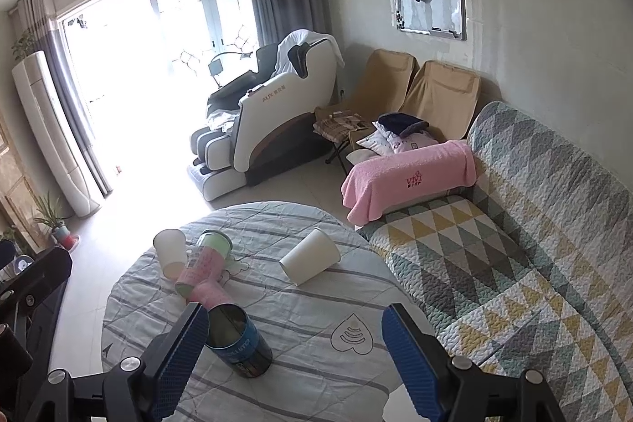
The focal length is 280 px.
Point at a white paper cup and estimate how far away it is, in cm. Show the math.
Position in the image: (315, 253)
Opposite edges: (289, 279), (331, 240)
Size in pixels = √((331 − 289)² + (279 − 240)²) = 57 px
True size ≈ 9.3 cm
Distance from the camera = focal length × true size ÷ size in pixels = 280 × 9.3 ÷ 57 = 45.7 cm
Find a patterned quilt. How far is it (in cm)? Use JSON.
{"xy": [520, 277], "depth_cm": 76.9}
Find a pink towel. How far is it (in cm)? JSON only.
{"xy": [383, 183], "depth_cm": 97.9}
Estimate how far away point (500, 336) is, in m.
0.629
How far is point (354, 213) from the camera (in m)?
1.057
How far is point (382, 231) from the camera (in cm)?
102.5
